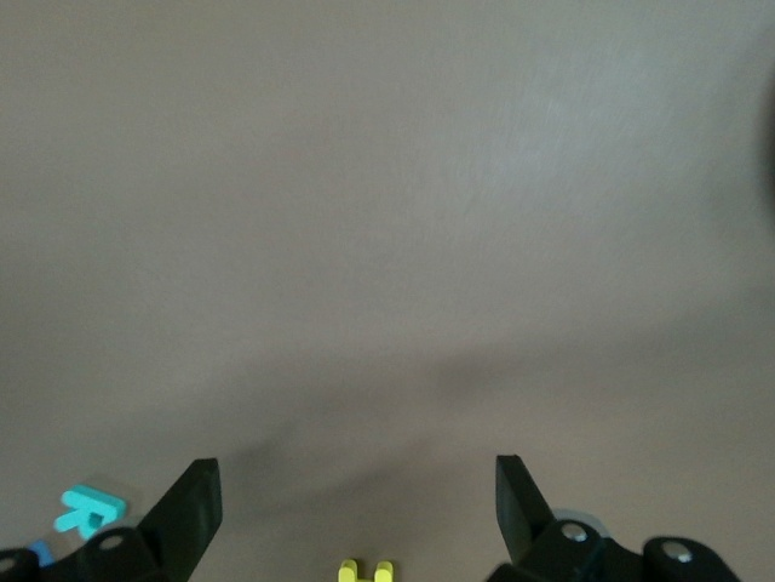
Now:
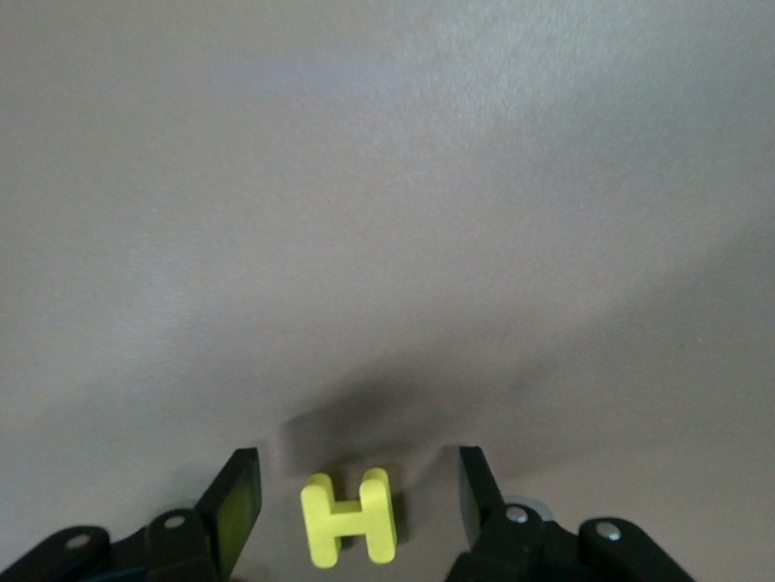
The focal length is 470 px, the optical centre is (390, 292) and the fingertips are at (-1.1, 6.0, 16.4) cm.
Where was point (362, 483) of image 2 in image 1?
[376, 571]
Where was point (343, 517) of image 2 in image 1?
out of view
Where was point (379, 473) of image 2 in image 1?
[388, 565]
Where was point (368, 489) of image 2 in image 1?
[380, 575]
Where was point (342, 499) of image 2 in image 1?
[361, 577]
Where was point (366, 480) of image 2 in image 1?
[378, 570]
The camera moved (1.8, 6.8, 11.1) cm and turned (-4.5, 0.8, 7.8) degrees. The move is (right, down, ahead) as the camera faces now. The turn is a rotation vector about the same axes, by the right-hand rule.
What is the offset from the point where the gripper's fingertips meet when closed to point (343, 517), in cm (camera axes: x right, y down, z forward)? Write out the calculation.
Same point in image 1: out of view, so can't triangulate
Estimated depth ≈ 15.2 cm
Right of the camera = (x − centre x) × depth / focal length = (343 − 390) × 15.2 / 470 = -1.5 cm
Down from the camera = (y − centre y) × depth / focal length = (517 − 292) × 15.2 / 470 = 7.3 cm
From the fingertips = (right, down, depth) − fingertips = (-1.5, 7.3, 15.2) − (-1.1, 6.0, 16.4) = (-0.4, 1.3, -1.2) cm
Would the fingertips close on that exact spot? maybe
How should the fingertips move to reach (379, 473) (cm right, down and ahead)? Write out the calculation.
Same point in image 1: (388, 565)
Lens distortion: small
Corrected for the turn = (388, 565) rotated by (4.5, -0.8, -7.8) degrees = (415, 516)
Disparity in y = 516 − 473 = 43 px
Pixels from centre = 516 − 292 = 224 px
Depth = (focal length × move down − pixels from centre × move ahead) / disparity = (470 × 6.8 − 224 × 11.1) / 43 = (3196 − 2486.4) / 43 = 709.6 / 43 = 16.5 cm
Right of the camera = (x − centre x) × depth / focal length = (379 − 390) × 16.5 / 470 = -0.4 cm
Down from the camera = (y − centre y) × depth / focal length = (473 − 292) × 16.5 / 470 = 6.4 cm
From the fingertips = (right, down, depth) − fingertips = (-0.4, 6.4, 16.5) − (-1.1, 6.0, 16.4) = (0.7, 0.4, 0.1) cm
Would the fingertips close on that exact spot? yes
